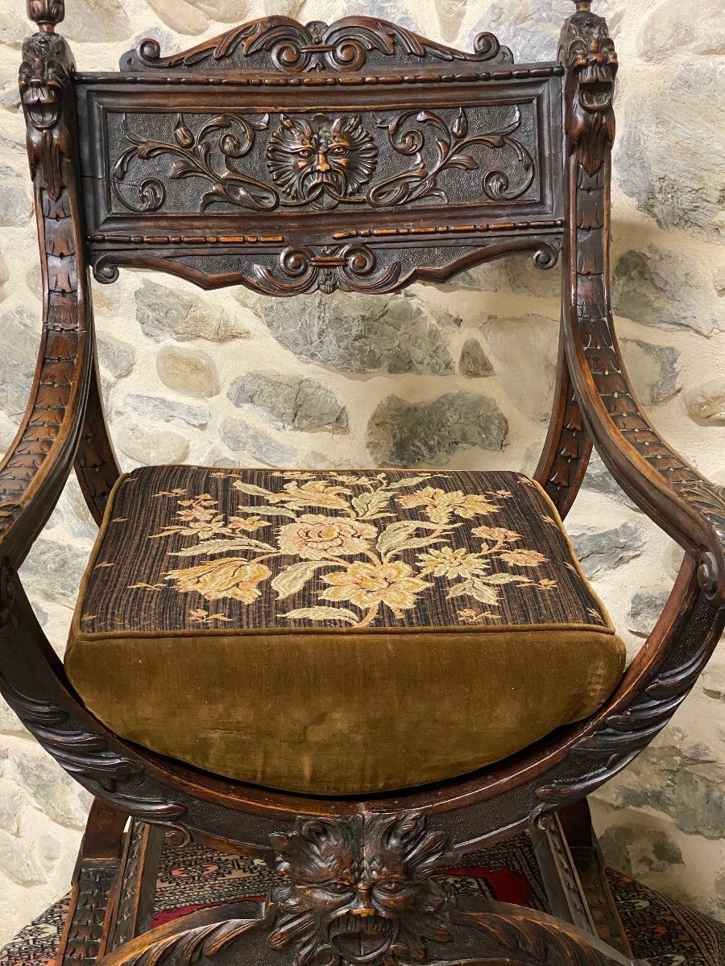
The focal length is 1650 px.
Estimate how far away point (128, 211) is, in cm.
176.0
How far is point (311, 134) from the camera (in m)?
1.777
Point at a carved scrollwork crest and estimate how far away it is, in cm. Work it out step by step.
Pixel: (312, 48)
Edges: (121, 59), (507, 48)
Apparent size = sqrt((507 - 121)^2 + (59 - 48)^2) = 386 px
Real size: about 41.3 cm
Distance from the camera = focal length * real size / apparent size = 1650 * 41.3 / 386 = 176.5 cm
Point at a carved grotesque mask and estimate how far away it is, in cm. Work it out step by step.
Pixel: (321, 158)
Edges: (267, 163), (377, 154)
Apparent size = sqrt((377 - 267)^2 + (163 - 154)^2) = 110 px
Real size: about 11.8 cm
Distance from the camera = focal length * real size / apparent size = 1650 * 11.8 / 110 = 177.0 cm
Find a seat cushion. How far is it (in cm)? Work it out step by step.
Pixel: (337, 625)
Edges: (77, 613), (619, 641)
Apparent size = sqrt((619 - 77)^2 + (641 - 613)^2) = 543 px
Real size: about 48.6 cm
Distance from the camera = focal length * real size / apparent size = 1650 * 48.6 / 543 = 147.7 cm
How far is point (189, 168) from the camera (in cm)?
176.3
